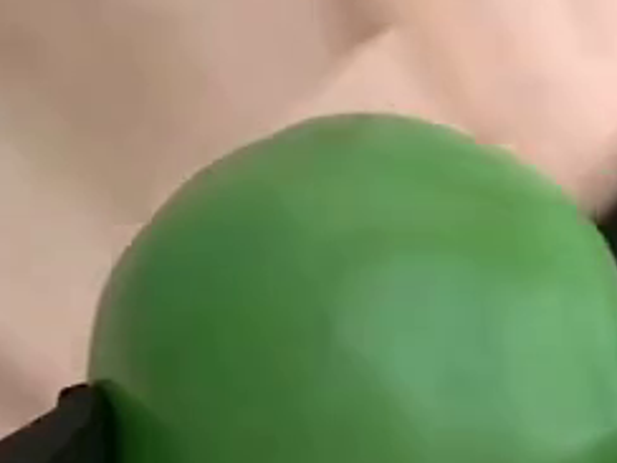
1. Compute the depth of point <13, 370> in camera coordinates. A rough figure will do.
Roughly 21cm
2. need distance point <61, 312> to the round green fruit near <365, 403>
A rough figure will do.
Roughly 15cm
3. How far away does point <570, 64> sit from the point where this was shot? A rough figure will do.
Roughly 27cm
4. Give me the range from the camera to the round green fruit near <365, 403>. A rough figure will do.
Roughly 8cm
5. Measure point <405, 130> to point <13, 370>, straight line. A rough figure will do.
Roughly 15cm
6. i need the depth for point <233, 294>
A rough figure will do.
Roughly 9cm
